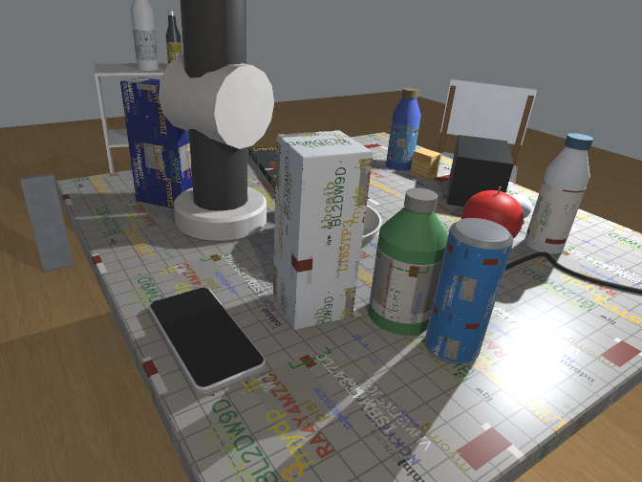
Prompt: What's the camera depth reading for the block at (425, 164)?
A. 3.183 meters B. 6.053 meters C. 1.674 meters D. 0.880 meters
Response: D. 0.880 meters

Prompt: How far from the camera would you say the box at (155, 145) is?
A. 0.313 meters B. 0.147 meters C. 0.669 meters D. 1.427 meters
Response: C. 0.669 meters

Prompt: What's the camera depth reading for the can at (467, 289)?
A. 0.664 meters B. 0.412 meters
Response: B. 0.412 meters

